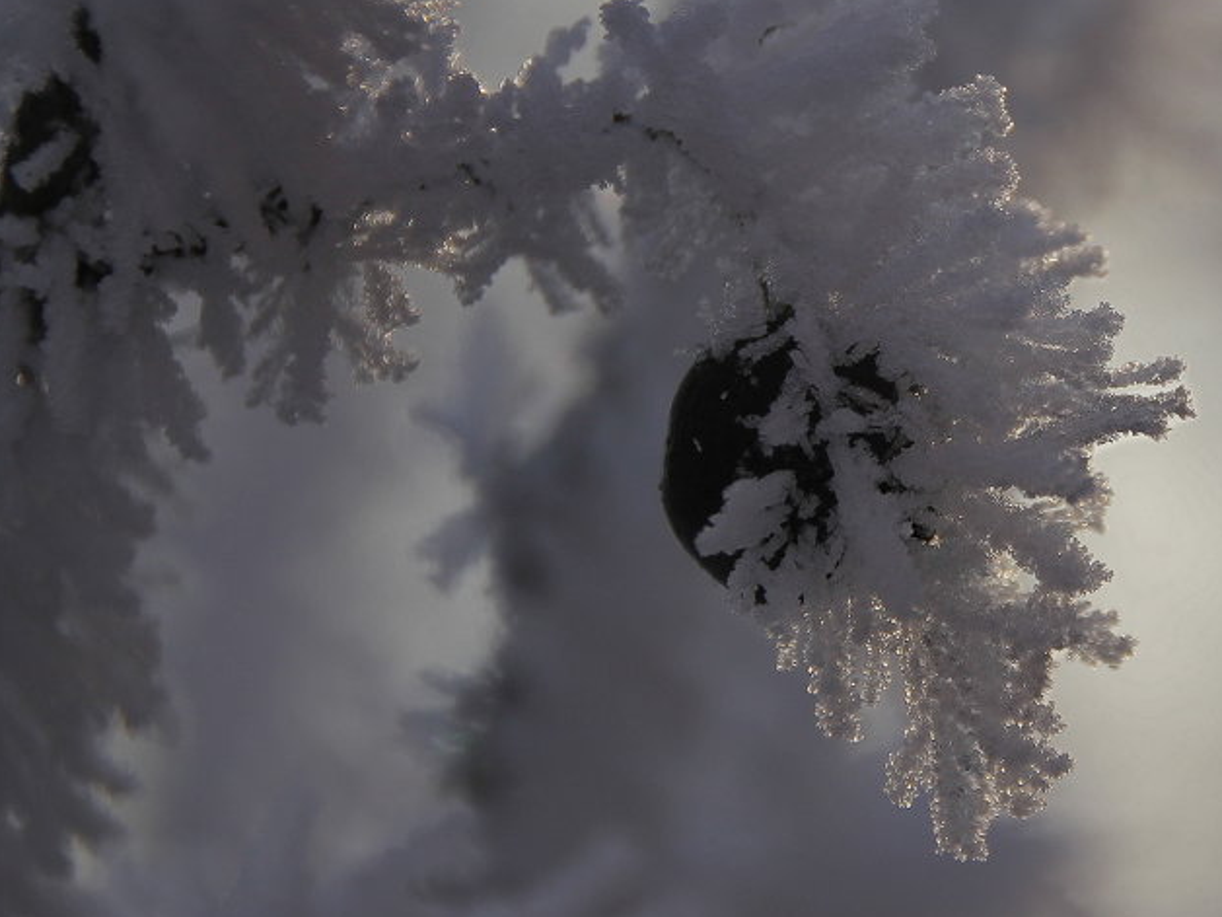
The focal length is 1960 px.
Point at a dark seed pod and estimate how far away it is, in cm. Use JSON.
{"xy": [744, 454], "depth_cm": 9.5}
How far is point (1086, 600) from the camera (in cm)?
9.3
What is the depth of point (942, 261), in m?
0.089
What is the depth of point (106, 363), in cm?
9.4
